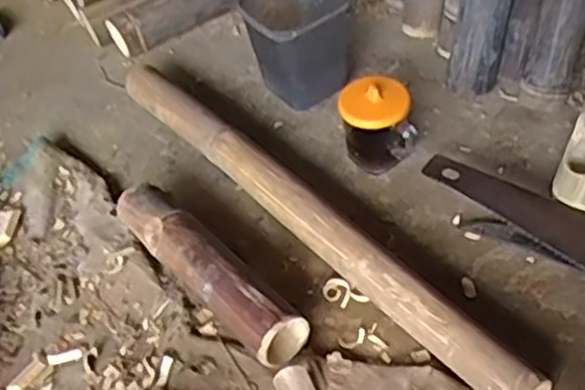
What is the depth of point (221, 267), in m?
0.71
